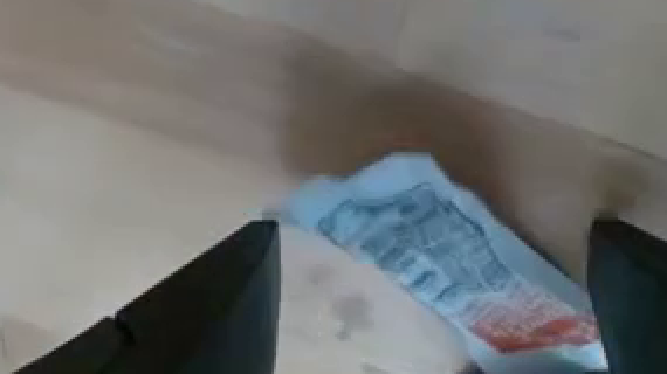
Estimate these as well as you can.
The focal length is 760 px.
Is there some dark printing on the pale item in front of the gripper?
Yes, it has dark grey-blue printing on it.
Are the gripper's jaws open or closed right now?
They are open.
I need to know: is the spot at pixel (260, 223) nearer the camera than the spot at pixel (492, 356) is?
Yes.
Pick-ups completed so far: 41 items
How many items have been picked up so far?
41 items
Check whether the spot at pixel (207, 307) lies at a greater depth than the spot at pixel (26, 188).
No.
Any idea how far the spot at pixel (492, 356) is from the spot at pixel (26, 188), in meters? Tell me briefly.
About 0.085 m apart.
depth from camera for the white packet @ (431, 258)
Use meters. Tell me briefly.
Close to 0.117 m.
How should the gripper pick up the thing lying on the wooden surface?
Close in gently from both sides and avoid squeezing hard, since it looks light and easily crumpled.
